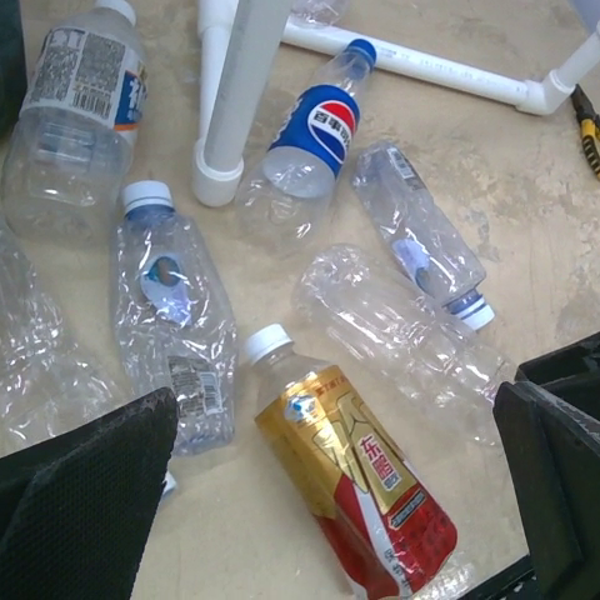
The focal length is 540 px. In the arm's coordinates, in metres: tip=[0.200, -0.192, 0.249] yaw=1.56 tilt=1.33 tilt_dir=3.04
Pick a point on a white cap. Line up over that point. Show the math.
White cap: at (269, 338)
Where the gripper would land: (224, 496)
Offset right in the image ≈ 0.009 m
Offset up in the image ≈ 0.092 m
Image right, in the arm's axes = (cos(yaw), sin(yaw)) = (cos(1.56), sin(1.56)) = (0.011, 1.000)
Image up, in the arm's axes = (-sin(yaw), cos(yaw)) = (-1.000, 0.011)
Move = offset right * image right + offset up * image up = 0.009 * (0.011, 1.000) + 0.092 * (-1.000, 0.011) = (-0.092, 0.010) m
Goal = tip + move = (0.200, -0.192) + (-0.092, 0.010) = (0.108, -0.182) m
Distance to move = sqrt((-0.092)^2 + 0.010^2) = 0.093 m
Lined up before moving (within 0.02 m)? 0.093 >= 0.02, so no
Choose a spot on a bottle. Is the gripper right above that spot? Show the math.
Bottle: at (68, 163)
Where the gripper would land: (224, 496)
Offset right in the image ≈ -0.127 m
Offset up in the image ≈ 0.178 m
Image right, in the arm's axes = (cos(yaw), sin(yaw)) = (cos(1.56), sin(1.56)) = (0.011, 1.000)
Image up, in the arm's axes = (-sin(yaw), cos(yaw)) = (-1.000, 0.011)
Move = offset right * image right + offset up * image up = -0.127 * (0.011, 1.000) + 0.178 * (-1.000, 0.011) = (-0.179, -0.125) m
Goal = tip + move = (0.200, -0.192) + (-0.179, -0.125) = (0.021, -0.317) m
Distance to move = sqrt((-0.179)^2 + (-0.125)^2) = 0.218 m
Lined up (within 0.02 m)? 0.218 >= 0.02, so no
